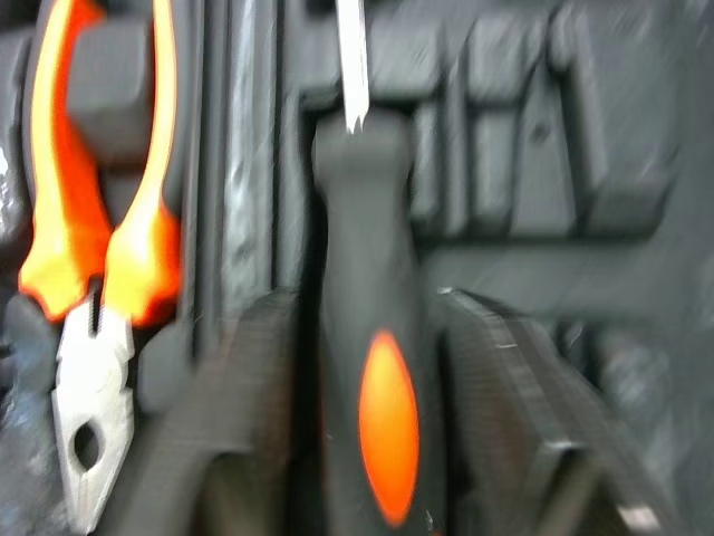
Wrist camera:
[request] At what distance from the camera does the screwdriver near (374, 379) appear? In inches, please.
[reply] 2.9 in.
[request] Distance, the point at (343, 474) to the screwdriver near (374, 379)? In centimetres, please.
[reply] 1.6 cm.
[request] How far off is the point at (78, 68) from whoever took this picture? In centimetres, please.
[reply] 11.5 cm.
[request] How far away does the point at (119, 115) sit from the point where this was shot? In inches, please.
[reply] 4.5 in.
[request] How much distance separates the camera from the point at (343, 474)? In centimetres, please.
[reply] 7.3 cm.
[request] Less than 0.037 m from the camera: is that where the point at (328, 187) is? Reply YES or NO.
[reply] NO.
